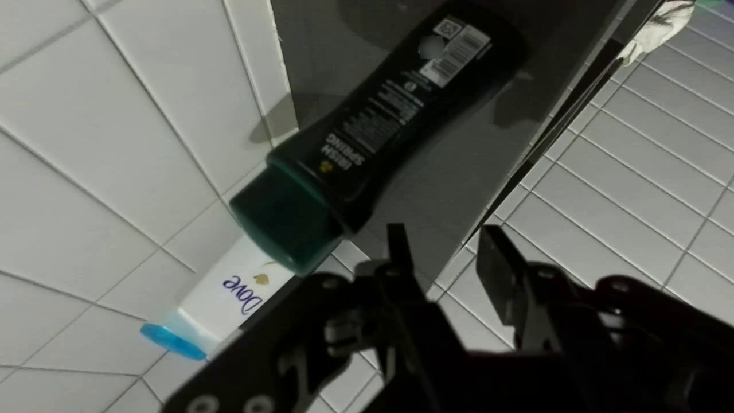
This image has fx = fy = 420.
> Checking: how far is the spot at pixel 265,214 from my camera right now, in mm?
146 millimetres
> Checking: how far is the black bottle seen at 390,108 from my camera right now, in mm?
161 millimetres
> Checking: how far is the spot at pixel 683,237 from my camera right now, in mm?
704 millimetres
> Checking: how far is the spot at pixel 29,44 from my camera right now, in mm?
218 millimetres
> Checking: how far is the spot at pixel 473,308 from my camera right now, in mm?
628 millimetres
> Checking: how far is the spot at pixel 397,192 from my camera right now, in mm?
395 millimetres
